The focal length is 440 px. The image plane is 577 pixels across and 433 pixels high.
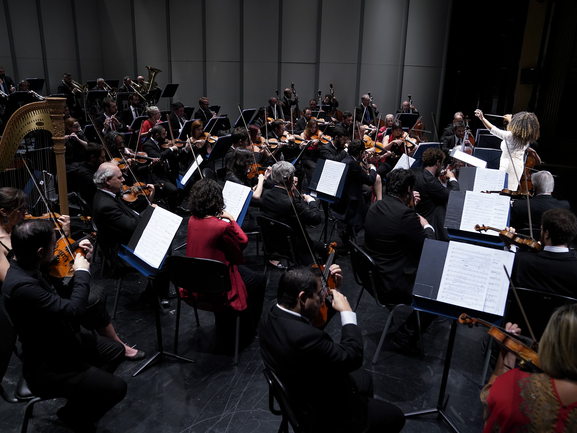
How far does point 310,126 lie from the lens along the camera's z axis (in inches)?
292

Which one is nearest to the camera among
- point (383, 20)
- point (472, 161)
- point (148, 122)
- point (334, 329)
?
point (334, 329)

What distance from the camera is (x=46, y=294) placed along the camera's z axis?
2283 mm

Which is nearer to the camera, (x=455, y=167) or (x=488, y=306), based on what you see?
(x=488, y=306)

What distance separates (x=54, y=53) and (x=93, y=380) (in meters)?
13.5

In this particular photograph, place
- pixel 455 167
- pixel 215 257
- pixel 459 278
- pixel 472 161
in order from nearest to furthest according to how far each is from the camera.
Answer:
pixel 459 278, pixel 215 257, pixel 472 161, pixel 455 167

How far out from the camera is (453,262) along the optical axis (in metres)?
2.60

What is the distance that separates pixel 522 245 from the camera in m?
3.09

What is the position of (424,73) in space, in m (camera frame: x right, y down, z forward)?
(3.71, -3.91, 11.93)

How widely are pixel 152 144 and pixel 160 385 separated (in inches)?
163

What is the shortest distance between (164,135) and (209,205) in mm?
3836

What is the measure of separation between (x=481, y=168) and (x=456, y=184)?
341mm

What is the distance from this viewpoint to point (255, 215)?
234 inches

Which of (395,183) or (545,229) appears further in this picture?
(395,183)

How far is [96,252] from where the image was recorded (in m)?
5.23

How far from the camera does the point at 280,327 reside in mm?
1998

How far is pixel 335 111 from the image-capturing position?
39.6ft

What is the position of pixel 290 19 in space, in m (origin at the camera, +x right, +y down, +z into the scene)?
(0.05, -5.56, 12.31)

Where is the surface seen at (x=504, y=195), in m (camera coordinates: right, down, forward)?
(2.01, -0.20, 4.06)

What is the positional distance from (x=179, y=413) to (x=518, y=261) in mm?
2475

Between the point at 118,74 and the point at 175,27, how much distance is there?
8.73ft

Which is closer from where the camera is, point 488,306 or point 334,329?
point 488,306

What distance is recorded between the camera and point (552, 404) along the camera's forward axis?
152cm
